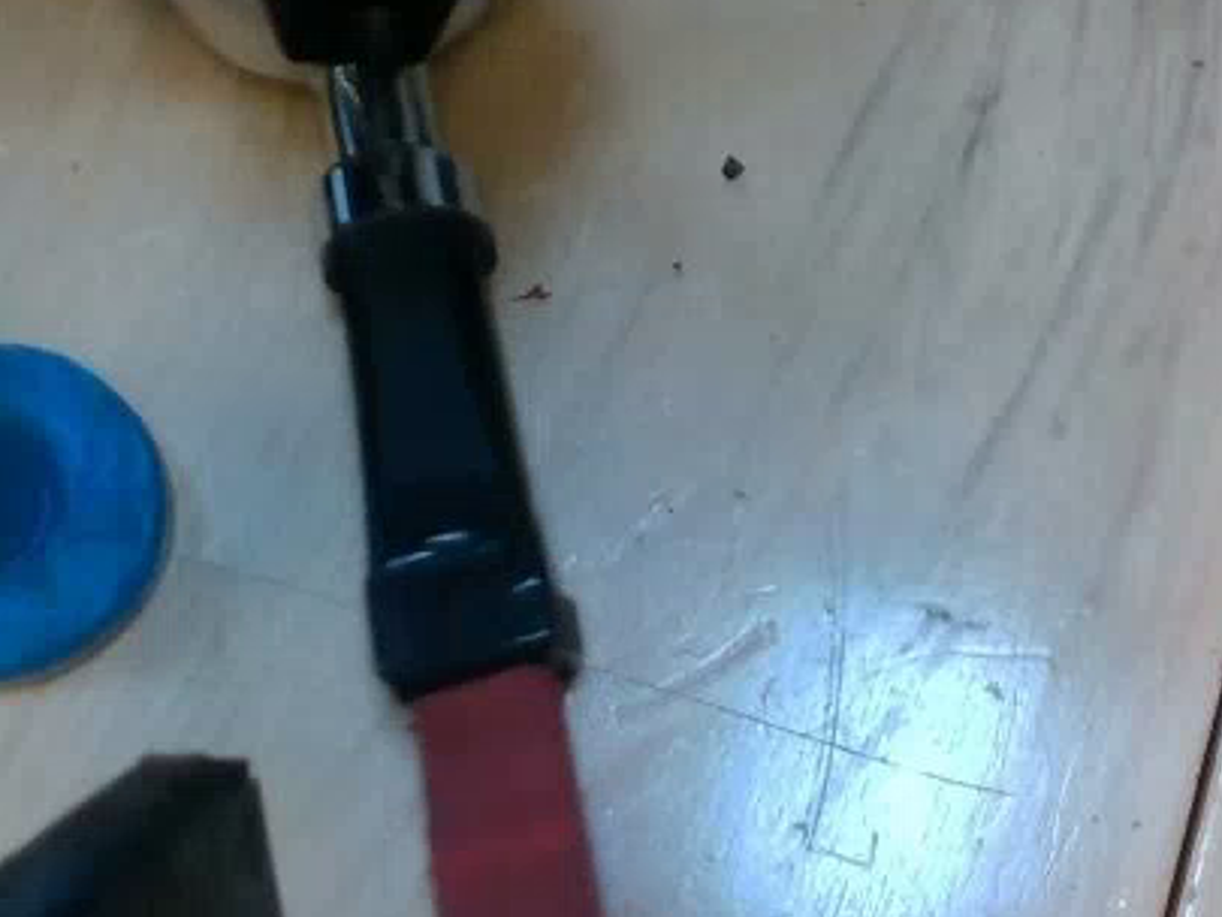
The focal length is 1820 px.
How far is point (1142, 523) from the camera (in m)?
0.29
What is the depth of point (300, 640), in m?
0.28
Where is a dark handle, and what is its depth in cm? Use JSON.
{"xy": [460, 574], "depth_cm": 25.6}
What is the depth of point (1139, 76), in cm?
31.1
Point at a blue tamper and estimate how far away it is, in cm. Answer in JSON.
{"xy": [10, 484], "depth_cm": 24.8}
